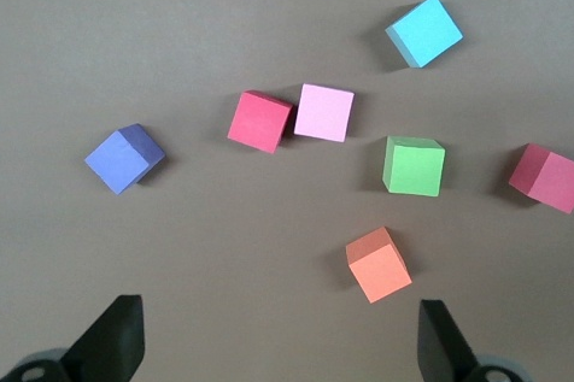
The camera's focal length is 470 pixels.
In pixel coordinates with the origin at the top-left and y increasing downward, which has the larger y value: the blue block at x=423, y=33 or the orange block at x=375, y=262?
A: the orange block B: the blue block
A
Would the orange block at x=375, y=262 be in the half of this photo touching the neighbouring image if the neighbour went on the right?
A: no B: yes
B
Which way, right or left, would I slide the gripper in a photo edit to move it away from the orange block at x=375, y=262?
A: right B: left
B
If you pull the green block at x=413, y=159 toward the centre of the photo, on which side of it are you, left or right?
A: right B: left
B
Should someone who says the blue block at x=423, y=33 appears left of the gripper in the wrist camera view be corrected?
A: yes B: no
A
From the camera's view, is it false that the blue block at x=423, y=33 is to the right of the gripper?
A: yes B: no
B
